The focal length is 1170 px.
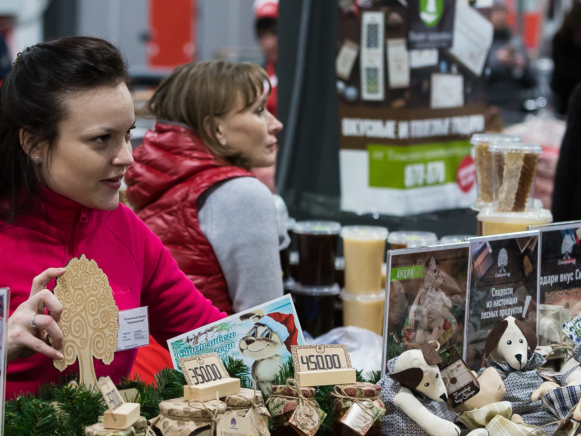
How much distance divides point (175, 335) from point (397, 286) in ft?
1.95

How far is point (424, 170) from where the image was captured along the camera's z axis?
3539 millimetres

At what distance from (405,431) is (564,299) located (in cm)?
56

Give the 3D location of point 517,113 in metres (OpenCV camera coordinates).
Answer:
(1.89, -0.87, 9.59)

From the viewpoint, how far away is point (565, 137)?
3.47 metres

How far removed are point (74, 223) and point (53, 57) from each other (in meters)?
0.30

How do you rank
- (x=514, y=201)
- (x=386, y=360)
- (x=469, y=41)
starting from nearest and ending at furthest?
(x=386, y=360) → (x=514, y=201) → (x=469, y=41)

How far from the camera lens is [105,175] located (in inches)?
78.9

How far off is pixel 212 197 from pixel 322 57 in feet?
3.63

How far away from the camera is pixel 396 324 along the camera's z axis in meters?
1.93

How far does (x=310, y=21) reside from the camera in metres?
3.61

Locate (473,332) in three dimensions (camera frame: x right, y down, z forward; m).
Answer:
(0.33, 0.20, 2.08)

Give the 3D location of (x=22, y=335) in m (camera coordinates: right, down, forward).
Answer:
(-0.39, 0.17, 1.74)

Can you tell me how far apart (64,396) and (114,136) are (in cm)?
49

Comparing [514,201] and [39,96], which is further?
[514,201]

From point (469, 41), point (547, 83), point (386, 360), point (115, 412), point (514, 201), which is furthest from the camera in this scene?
point (547, 83)

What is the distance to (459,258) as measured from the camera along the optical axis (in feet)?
6.63

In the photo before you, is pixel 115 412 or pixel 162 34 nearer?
pixel 115 412

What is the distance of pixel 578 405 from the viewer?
6.43ft

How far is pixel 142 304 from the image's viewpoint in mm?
2265

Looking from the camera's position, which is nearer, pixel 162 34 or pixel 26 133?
pixel 26 133

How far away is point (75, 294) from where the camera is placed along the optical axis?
5.90 feet

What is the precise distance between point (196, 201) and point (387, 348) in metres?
0.86
